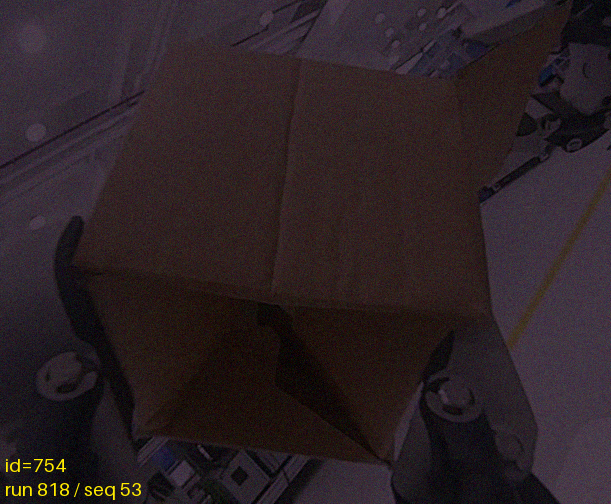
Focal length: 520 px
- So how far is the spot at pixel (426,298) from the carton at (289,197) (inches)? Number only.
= 1.4
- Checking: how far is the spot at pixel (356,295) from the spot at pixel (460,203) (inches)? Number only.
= 1.4
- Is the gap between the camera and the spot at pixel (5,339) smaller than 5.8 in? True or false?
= true
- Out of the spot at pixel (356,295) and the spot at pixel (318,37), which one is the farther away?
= spot at pixel (318,37)
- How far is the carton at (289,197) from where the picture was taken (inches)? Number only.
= 4.5
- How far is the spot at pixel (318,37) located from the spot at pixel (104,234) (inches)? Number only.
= 303.9
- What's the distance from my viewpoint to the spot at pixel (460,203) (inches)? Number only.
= 4.8
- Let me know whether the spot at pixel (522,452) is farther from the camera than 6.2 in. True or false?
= false
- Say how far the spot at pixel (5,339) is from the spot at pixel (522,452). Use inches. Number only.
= 3.7
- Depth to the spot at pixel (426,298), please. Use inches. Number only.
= 4.2
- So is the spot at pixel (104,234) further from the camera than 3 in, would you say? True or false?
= true
